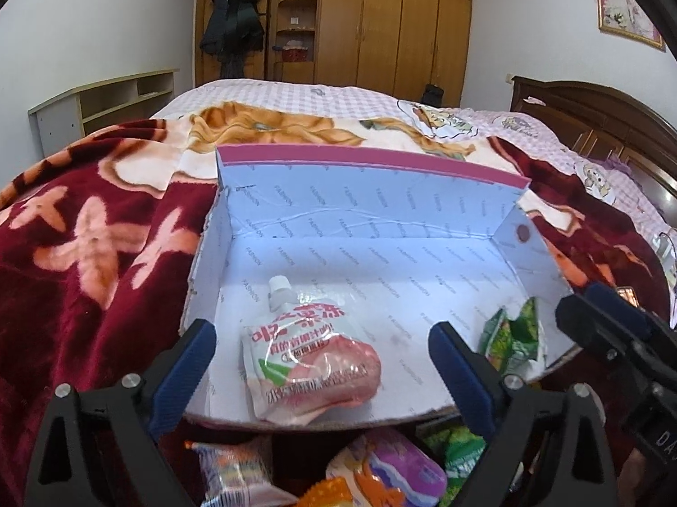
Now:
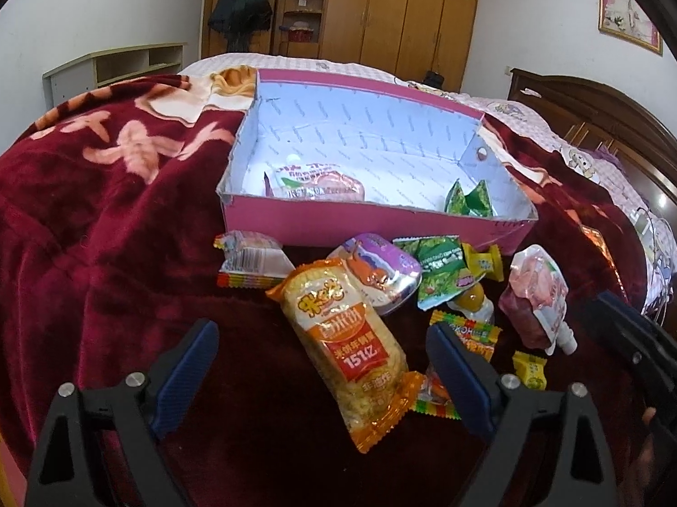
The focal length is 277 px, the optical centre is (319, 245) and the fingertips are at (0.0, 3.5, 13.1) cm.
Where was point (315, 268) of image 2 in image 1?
out of view
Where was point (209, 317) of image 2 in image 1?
out of view
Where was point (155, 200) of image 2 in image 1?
[105, 358]
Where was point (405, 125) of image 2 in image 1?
[430, 205]
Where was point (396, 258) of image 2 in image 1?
[418, 472]
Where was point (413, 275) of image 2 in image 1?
[437, 495]
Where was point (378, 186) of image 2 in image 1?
[396, 310]
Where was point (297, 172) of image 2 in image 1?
[283, 342]
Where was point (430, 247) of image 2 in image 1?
[462, 443]
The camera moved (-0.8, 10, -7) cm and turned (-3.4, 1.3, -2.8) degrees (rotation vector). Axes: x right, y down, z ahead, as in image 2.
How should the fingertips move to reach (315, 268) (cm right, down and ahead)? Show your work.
Same point in image 1: out of view, so can't triangulate
Depth by eye ≈ 15.4 cm
Right of the camera = (x − centre x) × depth ÷ focal length = (315 − 319) × 15.4 ÷ 277 = -0.2 cm
Down from the camera = (y − centre y) × depth ÷ focal length = (268 − 245) × 15.4 ÷ 277 = 1.3 cm
Offset = (right, down, depth) − fingertips = (-0.2, 1.3, 15.4) − (0.0, 3.5, 13.1) = (-0.2, -2.2, 2.3) cm
Between the fingers? no
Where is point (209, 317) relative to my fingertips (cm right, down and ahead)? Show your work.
Same point in image 1: out of view, so can't triangulate
Depth by eye ≈ 14.0 cm
Right of the camera ≈ -6.1 cm
Down from the camera ≈ 4.0 cm
Offset = (right, down, depth) − fingertips = (-6.1, 4.0, 14.0) − (0.0, 3.5, 13.1) = (-6.1, 0.5, 0.9) cm
Between the fingers? no
